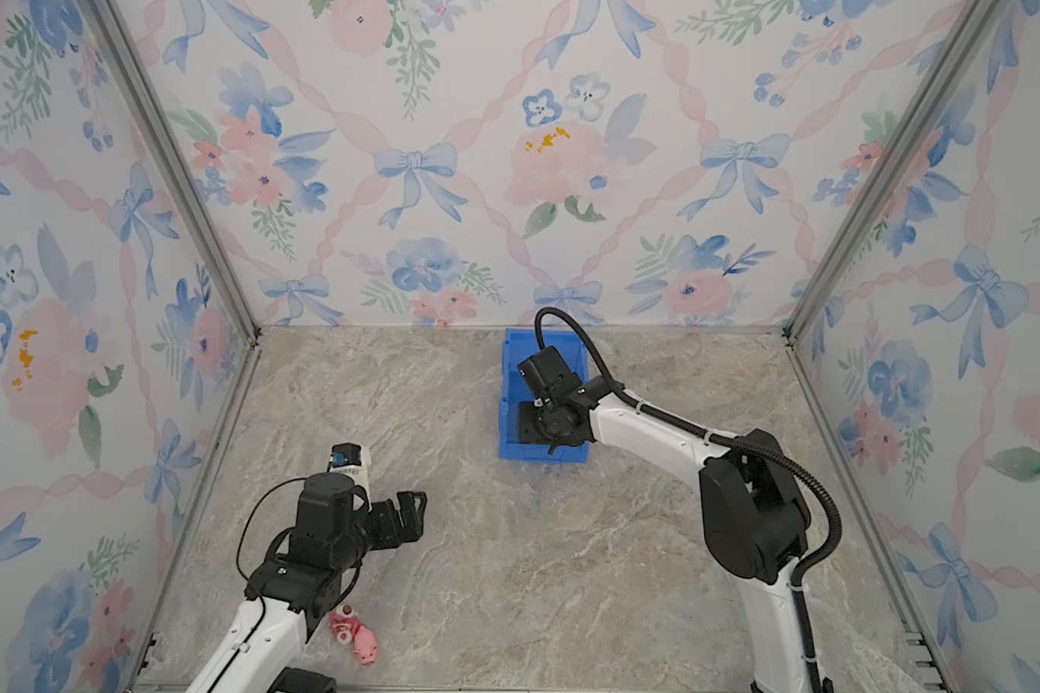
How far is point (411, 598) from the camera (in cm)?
87.3
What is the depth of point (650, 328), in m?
1.238
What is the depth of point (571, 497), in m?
0.981
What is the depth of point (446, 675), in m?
0.807
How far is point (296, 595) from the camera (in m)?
0.577
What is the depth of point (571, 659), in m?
0.818
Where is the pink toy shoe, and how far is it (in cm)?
(343, 623), 80.6 cm
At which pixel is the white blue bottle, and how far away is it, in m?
(347, 458), 0.742 m
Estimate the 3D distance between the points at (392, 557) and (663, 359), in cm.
66.5
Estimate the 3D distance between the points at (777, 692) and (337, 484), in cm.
55.5
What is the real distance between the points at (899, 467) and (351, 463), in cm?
89.1
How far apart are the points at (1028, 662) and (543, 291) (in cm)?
91.9
